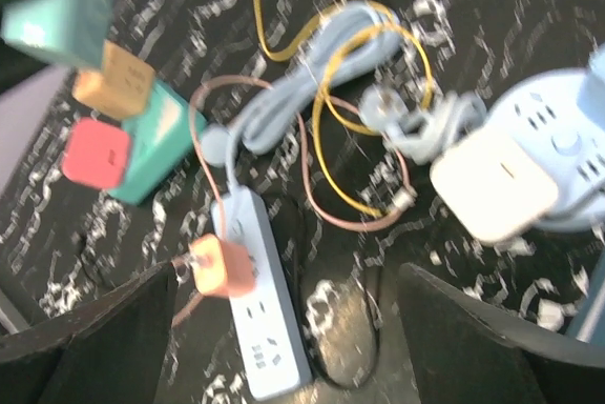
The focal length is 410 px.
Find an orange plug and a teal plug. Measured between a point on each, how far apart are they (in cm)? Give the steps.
Orange plug: pixel (222, 265), depth ≈ 30.3 cm
Teal plug: pixel (56, 11), depth ≈ 15.1 cm
Offset in the image plane ≈ 11.7 cm
Depth offset = 30.3 − 15.1 = 15.2 cm
Distance = √(offset in the image plane² + depth offset²) = √(11.7² + 15.2²) = 19.2 cm
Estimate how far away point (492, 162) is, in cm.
25.7
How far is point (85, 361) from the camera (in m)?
0.086
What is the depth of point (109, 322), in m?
0.097
